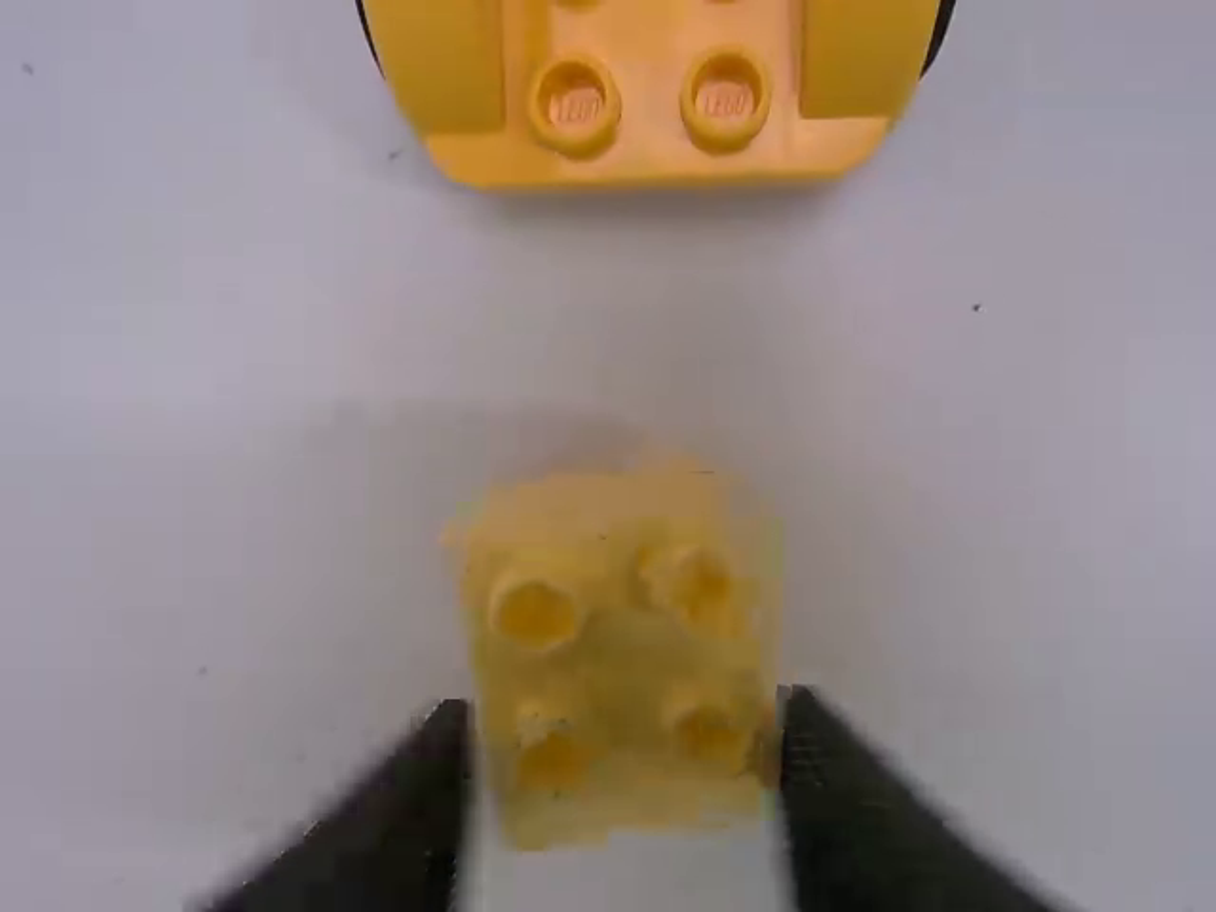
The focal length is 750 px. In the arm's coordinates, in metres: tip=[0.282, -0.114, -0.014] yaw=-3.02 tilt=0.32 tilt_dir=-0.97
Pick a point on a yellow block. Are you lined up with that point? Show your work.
Yellow block: at (618, 656)
Spot straight below the gripper: (628, 732)
Gap right in the picture ≈ 0.001 m
Gap up in the picture ≈ 0.015 m
Picture right, in the arm's axes = (cos(yaw), sin(yaw)) = (cos(-3.02), sin(-3.02)) = (-0.993, -0.121)
Picture up, in the arm's axes = (-sin(yaw), cos(yaw)) = (0.121, -0.993)
Move = gap right × picture right + gap up × picture up = 0.001 × (-0.993, -0.121) + 0.015 × (0.121, -0.993) = (0.001, -0.015) m
Target = tip + move = (0.282, -0.114) + (0.001, -0.015) = (0.283, -0.129) m
Length of the move = √(0.001² + (-0.015)²) = 0.015 m
Lined up (within 0.02 m)? 0.015 < 0.02, so yes
